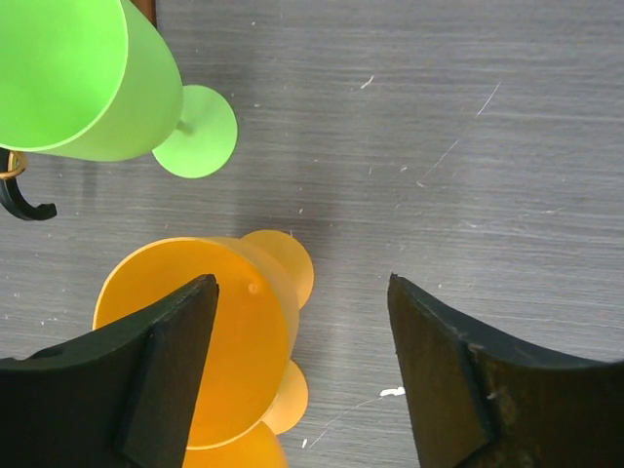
From where the camera sits, does the spot at pixel (x=567, y=268) lie nearer than the spot at pixel (x=149, y=143)? Yes or no?
No
